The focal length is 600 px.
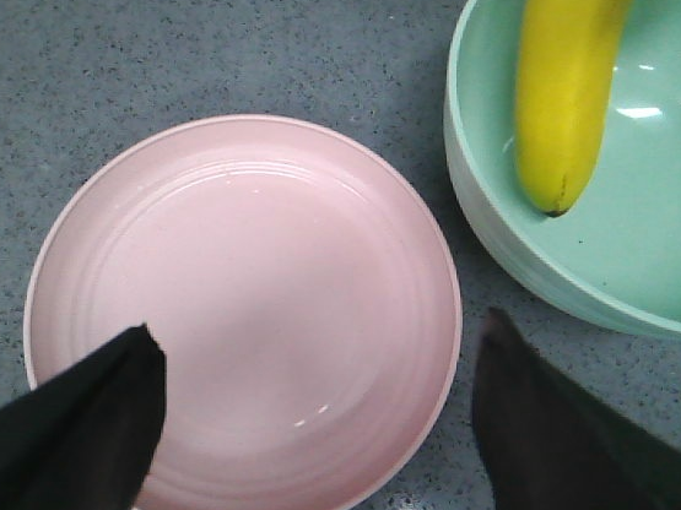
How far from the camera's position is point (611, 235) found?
12.77 inches

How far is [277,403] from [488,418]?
7.40 inches

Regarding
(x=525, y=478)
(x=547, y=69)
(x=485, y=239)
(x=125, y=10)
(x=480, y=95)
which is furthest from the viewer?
(x=125, y=10)

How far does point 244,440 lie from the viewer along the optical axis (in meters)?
0.279

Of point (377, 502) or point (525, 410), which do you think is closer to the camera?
point (525, 410)

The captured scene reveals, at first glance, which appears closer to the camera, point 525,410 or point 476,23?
point 525,410

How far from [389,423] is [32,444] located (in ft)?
0.726

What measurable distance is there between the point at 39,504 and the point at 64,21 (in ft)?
1.155

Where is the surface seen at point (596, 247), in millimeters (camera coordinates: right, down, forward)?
(136, -4, 322)

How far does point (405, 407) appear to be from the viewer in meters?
0.280

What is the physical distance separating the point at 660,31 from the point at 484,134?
4.34 inches

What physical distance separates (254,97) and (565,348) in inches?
8.59

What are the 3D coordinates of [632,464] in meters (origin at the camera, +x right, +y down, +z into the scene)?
(0.035, 0.025, 0.074)

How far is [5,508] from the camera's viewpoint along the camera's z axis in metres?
0.067

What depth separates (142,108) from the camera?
1.112 feet

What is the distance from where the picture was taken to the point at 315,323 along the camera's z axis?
30.1 cm

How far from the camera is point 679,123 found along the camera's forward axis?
0.338 m

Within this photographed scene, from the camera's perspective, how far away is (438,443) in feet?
0.951

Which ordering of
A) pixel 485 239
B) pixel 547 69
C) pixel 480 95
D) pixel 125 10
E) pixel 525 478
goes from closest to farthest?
pixel 525 478
pixel 485 239
pixel 547 69
pixel 480 95
pixel 125 10

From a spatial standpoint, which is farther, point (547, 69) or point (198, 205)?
point (198, 205)

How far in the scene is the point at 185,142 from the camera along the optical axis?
1.014ft

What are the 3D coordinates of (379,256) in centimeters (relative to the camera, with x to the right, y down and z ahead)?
(2.0, 0.1, 31.1)

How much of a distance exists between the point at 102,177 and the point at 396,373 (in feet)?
0.564
